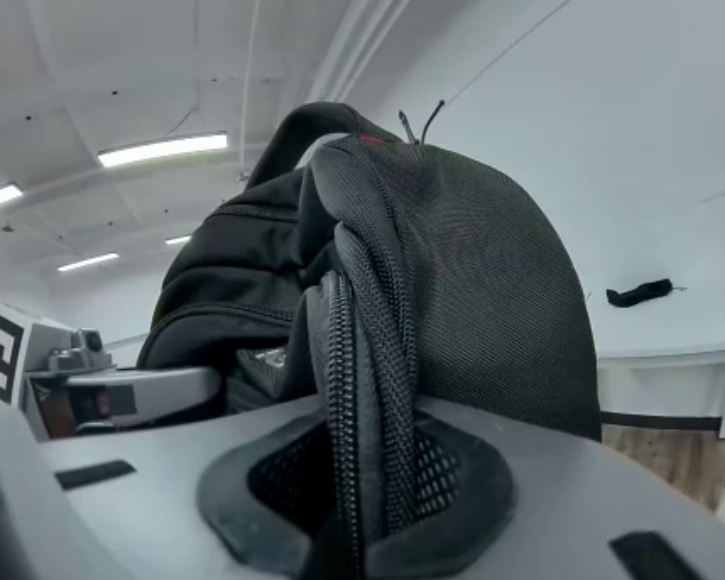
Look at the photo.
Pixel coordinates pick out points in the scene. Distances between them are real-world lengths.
pixel (x=281, y=48) distance from pixel (x=599, y=306) = 10.3 ft
pixel (x=281, y=48) observed depth = 5.8 ft
pixel (x=146, y=269) depth from viewpoint = 14.1 ft
pixel (x=594, y=295) distance from viewpoint = 3.2 ft
pixel (x=367, y=92) depth value = 6.5 ft
